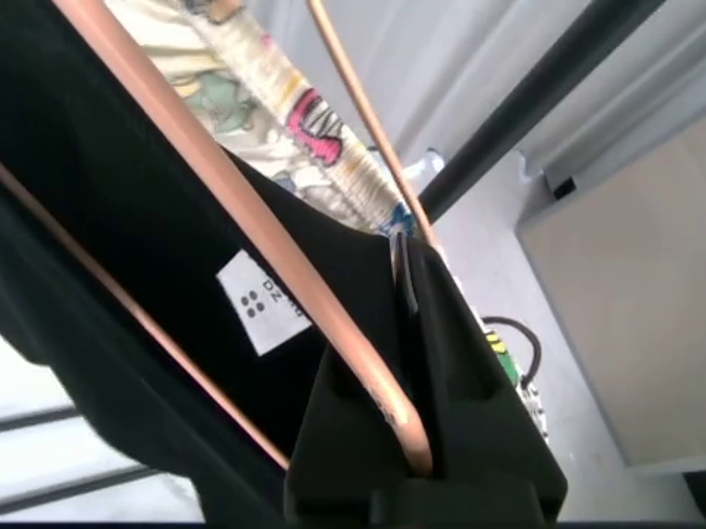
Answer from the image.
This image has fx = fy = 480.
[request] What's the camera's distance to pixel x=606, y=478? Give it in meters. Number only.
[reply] 1.31
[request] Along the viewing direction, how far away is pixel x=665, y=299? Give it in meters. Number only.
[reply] 1.22
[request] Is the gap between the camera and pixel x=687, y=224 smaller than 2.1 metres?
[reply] Yes.
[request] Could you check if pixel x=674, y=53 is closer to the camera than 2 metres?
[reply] Yes.
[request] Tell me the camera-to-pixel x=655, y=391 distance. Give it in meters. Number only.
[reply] 1.27
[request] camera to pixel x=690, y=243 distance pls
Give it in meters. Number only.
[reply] 1.16
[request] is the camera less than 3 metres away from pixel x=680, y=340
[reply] Yes.
